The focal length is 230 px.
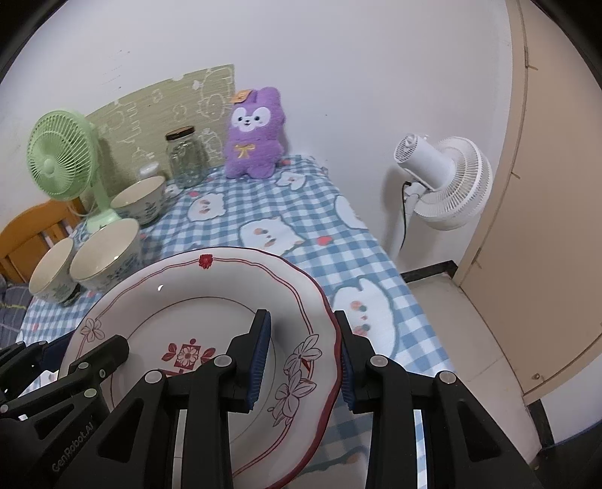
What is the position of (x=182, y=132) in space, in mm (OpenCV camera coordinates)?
(-249, -270, 398)

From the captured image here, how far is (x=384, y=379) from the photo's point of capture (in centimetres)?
6.7

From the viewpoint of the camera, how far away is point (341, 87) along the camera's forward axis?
479 mm

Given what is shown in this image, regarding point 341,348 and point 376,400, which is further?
point 341,348

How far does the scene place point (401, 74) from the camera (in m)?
0.459

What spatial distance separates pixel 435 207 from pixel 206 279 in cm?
57.9

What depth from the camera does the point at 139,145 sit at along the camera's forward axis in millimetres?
448

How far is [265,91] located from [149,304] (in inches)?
19.49

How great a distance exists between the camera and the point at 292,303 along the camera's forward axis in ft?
0.399

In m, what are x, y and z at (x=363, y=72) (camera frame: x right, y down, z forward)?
(0.172, -0.496, 0.453)

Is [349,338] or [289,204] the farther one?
[289,204]

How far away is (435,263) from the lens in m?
1.124

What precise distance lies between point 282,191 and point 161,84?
0.428 metres

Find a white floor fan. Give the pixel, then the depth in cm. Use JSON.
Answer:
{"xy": [444, 180], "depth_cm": 49.3}

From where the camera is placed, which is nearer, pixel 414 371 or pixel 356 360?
pixel 356 360

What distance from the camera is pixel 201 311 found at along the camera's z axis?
0.148 metres

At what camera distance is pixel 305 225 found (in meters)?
0.343

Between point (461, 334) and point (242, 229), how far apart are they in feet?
3.704
